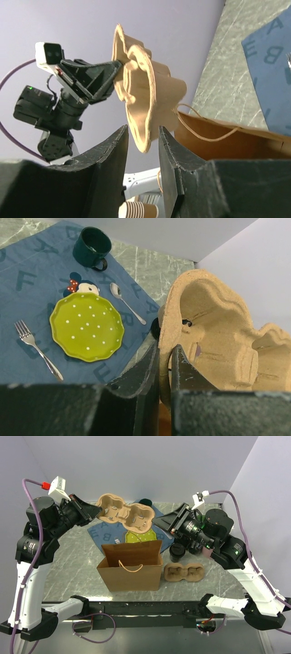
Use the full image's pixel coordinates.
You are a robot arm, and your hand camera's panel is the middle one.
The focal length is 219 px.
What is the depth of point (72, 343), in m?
0.55
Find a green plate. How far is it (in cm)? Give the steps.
Pixel: (86, 326)
Edges: (62, 298), (111, 355)
Size in the image = sqrt((111 - 62)**2 + (355 - 298)**2) = 75 px
True size ~ 19.5 cm
Distance from the camera = focal length * true size / size in the image = 219 * 19.5 / 75 = 56.9 cm
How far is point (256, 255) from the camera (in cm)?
87.6
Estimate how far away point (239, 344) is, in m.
0.19
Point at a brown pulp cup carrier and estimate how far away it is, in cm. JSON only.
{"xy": [222, 337], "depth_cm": 20.2}
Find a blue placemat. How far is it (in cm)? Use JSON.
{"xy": [33, 281], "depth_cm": 54.3}
